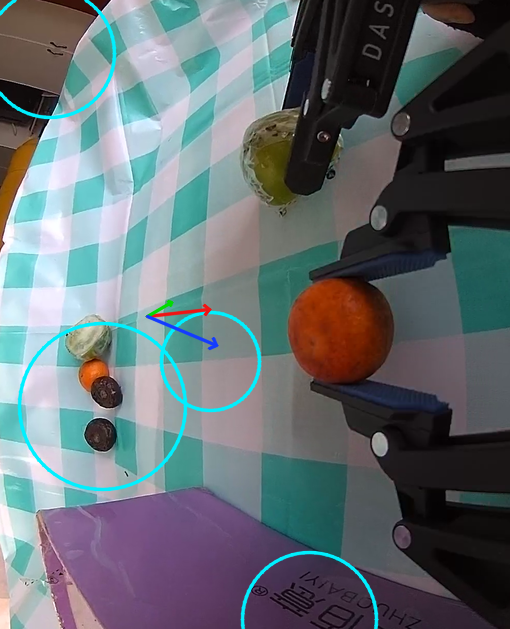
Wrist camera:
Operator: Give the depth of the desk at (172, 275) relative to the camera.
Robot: 0.277 m.
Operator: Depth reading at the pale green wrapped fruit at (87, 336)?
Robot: 0.334 m.
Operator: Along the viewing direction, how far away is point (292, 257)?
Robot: 0.183 m.
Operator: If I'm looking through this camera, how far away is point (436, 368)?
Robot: 0.119 m.
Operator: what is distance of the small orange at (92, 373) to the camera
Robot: 0.334 m.
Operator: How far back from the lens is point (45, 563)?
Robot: 0.129 m.
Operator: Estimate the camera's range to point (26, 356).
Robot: 0.356 m.
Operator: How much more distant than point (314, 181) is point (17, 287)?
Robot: 0.237 m.
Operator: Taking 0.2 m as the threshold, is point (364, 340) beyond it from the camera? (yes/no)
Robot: No.
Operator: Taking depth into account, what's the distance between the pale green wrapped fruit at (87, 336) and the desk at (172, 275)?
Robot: 0.146 m.
